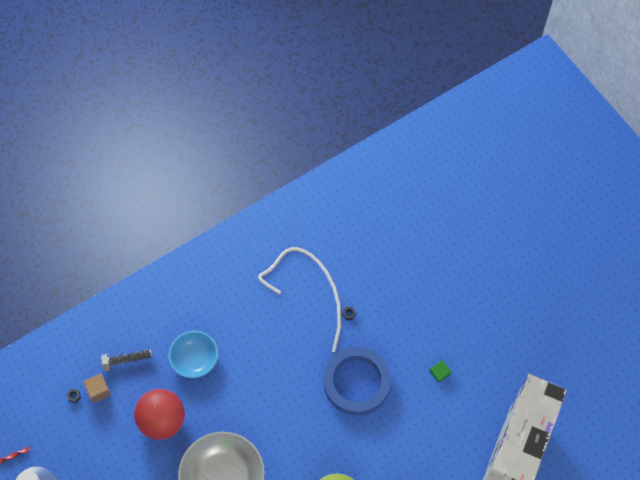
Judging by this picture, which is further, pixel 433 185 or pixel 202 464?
pixel 433 185

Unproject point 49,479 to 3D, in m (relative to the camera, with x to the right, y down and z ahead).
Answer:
(-0.387, 0.342, 1.606)

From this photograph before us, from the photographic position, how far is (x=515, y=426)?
1567mm

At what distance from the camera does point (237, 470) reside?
1.727m

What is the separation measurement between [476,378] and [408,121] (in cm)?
48.2

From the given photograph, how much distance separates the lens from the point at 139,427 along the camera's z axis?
1710mm

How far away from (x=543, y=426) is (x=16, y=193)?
1520mm

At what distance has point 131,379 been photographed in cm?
179.2

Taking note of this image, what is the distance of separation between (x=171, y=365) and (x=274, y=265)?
0.241 meters

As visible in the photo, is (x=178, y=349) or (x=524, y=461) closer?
(x=524, y=461)

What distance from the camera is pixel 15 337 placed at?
248.2 cm

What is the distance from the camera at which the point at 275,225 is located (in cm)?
190.4

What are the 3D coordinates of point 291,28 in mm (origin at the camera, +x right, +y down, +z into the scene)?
(-72, -531, 2818)

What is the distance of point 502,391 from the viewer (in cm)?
178.1

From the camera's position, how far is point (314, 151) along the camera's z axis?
2.673 m

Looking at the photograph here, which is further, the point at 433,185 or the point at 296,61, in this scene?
the point at 296,61

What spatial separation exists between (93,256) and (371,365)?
98.3 cm
